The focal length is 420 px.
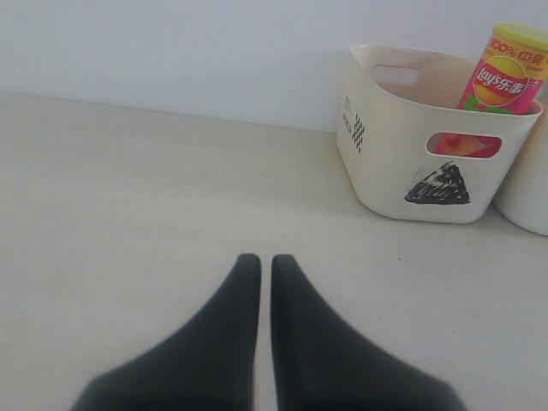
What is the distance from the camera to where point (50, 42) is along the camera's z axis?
1.524 feet

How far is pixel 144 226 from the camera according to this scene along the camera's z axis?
0.318m

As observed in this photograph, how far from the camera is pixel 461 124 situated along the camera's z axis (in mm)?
288

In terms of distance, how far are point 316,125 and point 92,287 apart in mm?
339

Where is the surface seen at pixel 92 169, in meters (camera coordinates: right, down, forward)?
(-0.164, -0.015, 0.386)

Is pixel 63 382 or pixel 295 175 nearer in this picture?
pixel 63 382

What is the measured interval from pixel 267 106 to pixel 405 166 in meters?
0.232

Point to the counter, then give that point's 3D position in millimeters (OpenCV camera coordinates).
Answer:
(129, 214), at (-111, 22, 330)

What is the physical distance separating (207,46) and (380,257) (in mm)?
298

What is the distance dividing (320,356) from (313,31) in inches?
17.37

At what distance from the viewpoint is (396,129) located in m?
0.306

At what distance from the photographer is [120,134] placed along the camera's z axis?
45.2 cm

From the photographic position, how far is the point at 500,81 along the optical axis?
0.321m

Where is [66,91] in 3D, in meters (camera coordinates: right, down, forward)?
(-0.241, -0.111, 0.498)

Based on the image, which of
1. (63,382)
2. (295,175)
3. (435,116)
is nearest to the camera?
(63,382)

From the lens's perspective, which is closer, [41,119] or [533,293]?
[533,293]

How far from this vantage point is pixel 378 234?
34.5 centimetres

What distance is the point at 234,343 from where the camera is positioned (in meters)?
0.070
